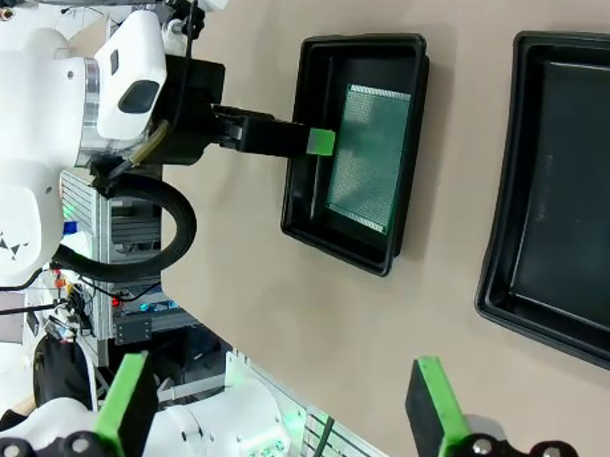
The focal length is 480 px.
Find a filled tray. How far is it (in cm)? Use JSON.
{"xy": [308, 202], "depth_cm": 46.3}
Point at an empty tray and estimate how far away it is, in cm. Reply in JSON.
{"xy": [594, 197], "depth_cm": 25.2}
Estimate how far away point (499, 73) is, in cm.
30.0
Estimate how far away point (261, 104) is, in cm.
53.1
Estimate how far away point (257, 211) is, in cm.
55.4
